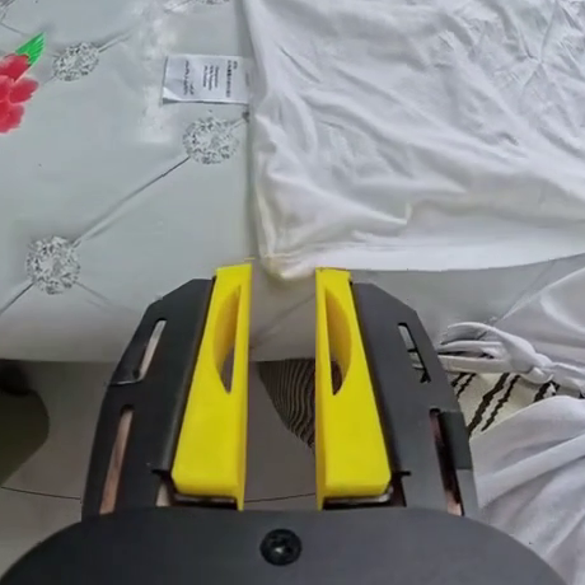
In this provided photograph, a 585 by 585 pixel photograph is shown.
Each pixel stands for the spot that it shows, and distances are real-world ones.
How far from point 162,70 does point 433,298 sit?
0.779 feet

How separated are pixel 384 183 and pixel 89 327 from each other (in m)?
0.206

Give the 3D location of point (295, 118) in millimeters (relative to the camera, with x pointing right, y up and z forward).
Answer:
(2, 113, 216)

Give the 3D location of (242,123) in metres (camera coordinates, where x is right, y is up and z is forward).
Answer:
(-0.032, 0.106, 0.208)

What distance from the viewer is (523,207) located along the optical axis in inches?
9.82

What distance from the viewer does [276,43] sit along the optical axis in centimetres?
21.6

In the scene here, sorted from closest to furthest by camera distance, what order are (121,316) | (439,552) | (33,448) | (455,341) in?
(439,552), (121,316), (455,341), (33,448)

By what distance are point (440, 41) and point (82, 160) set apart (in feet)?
0.977

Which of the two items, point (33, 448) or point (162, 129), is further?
point (33, 448)

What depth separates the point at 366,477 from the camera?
6.4 cm

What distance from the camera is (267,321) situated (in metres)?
0.209

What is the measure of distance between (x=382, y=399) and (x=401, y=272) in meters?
0.157

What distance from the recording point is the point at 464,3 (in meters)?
0.255

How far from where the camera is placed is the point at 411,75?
237 mm

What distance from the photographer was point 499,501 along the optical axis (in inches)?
5.39

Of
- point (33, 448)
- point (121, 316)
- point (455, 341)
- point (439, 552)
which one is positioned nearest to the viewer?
point (439, 552)

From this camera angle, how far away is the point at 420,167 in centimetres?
23.1

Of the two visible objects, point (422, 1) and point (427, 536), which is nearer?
point (427, 536)

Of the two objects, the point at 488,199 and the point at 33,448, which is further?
the point at 33,448

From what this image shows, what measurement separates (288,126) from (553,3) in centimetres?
43.5

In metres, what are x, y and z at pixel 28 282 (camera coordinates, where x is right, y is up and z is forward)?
(-0.157, 0.004, 0.179)

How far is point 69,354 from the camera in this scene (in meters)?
0.201

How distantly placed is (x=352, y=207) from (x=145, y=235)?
0.416 ft
